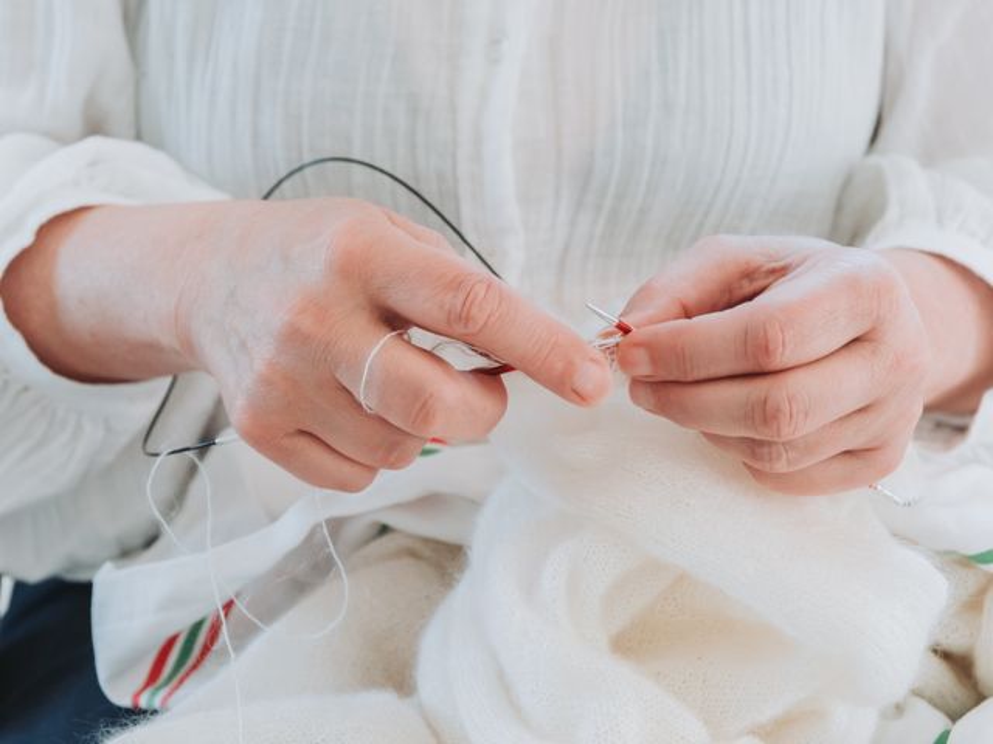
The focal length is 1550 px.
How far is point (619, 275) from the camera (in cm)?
65.4
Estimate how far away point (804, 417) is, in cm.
47.2
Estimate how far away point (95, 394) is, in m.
0.60
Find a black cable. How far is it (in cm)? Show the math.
Position in the image: (269, 196)
Edge pixels: (141, 453), (402, 180)
Size in the image = √((402 − 141)² + (453 − 180)²) = 378 px
True size ≈ 15.0 cm
Distance from the camera = focal length × true size ÷ size in the image = 1550 × 15.0 ÷ 378 = 61.5 cm
